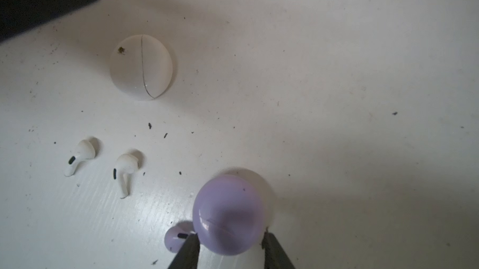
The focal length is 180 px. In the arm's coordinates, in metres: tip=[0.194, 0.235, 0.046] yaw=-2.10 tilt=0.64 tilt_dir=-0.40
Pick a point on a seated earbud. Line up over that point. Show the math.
Seated earbud: at (85, 150)
Where the gripper would land: (231, 231)
Gap right in the picture ≈ -0.117 m
Gap up in the picture ≈ 0.052 m
Picture right, in the arm's axes = (cos(yaw), sin(yaw)) = (cos(-2.10), sin(-2.10)) = (-0.505, -0.863)
Picture up, in the arm's axes = (-sin(yaw), cos(yaw)) = (0.863, -0.505)
Move = gap right × picture right + gap up × picture up = -0.117 × (-0.505, -0.863) + 0.052 × (0.863, -0.505) = (0.104, 0.075) m
Target = tip + move = (0.194, 0.235) + (0.104, 0.075) = (0.298, 0.310) m
Distance to move = √(0.104² + 0.075²) = 0.128 m
Lined up before the move (within 0.02 m)? 0.128 ≥ 0.02, so no
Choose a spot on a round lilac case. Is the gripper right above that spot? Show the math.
Round lilac case: at (228, 216)
Where the gripper would land: (231, 231)
Gap right in the picture ≈ -0.002 m
Gap up in the picture ≈ 0.009 m
Picture right, in the arm's axes = (cos(yaw), sin(yaw)) = (cos(-2.10), sin(-2.10)) = (-0.505, -0.863)
Picture up, in the arm's axes = (-sin(yaw), cos(yaw)) = (0.863, -0.505)
Move = gap right × picture right + gap up × picture up = -0.002 × (-0.505, -0.863) + 0.009 × (0.863, -0.505) = (0.009, -0.003) m
Target = tip + move = (0.194, 0.235) + (0.009, -0.003) = (0.203, 0.232) m
Distance to move = √(0.009² + (-0.003)²) = 0.009 m
Lined up (within 0.02 m)? 0.009 < 0.02, so yes
